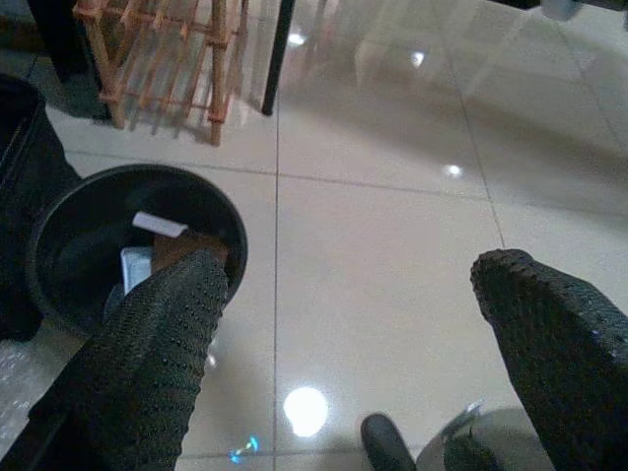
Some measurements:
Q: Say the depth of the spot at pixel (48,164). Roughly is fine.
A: 59 cm
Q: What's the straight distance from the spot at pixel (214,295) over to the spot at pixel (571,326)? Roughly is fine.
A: 7 cm
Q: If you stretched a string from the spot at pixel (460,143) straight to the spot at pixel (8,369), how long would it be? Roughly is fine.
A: 105 cm
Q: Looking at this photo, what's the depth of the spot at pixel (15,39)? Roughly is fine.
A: 83 cm
